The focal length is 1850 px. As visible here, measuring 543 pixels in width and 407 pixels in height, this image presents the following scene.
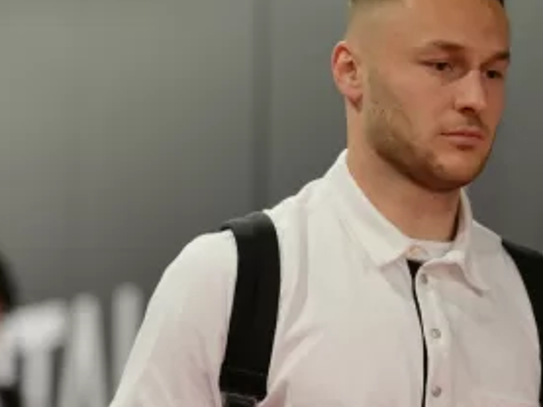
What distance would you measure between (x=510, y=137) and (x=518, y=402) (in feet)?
5.77

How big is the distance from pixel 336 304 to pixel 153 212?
9.90 ft

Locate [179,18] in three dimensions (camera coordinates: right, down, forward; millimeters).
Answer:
(-257, -518, 5221)

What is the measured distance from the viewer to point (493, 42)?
92.5 inches

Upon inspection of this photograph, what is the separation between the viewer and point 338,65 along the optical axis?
95.9 inches

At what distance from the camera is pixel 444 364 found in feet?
7.33

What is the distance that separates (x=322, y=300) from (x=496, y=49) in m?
0.40

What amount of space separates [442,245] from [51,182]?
3.42m

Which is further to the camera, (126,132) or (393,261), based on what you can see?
(126,132)

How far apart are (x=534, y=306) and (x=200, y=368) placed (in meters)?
0.49

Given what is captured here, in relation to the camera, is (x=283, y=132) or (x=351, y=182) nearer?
(x=351, y=182)

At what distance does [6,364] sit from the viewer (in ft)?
19.3

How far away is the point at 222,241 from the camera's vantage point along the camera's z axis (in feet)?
7.42

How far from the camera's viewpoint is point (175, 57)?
522 centimetres

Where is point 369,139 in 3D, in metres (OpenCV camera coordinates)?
(0.13, -0.08, 2.39)

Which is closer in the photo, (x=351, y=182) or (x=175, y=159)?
(x=351, y=182)

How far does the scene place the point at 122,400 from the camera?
221 cm

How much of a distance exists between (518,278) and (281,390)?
421 millimetres

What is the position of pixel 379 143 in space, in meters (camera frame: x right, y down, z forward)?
(0.14, -0.08, 2.37)

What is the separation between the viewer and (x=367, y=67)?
2.38 m

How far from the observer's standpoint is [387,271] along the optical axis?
232cm
